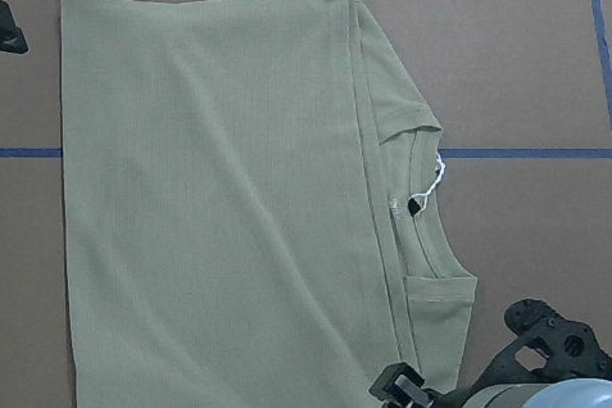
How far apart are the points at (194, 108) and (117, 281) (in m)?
0.195
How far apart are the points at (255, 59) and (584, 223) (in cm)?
36.8
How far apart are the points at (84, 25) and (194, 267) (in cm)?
29.1
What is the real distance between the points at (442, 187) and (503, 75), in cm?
14.9
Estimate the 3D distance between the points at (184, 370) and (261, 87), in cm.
30.8
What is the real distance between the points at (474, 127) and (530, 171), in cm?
7.1
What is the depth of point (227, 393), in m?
0.792
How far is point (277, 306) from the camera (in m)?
0.834
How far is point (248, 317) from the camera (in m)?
0.829
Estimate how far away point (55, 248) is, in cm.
86.1
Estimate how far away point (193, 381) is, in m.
0.789
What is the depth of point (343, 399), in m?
0.796
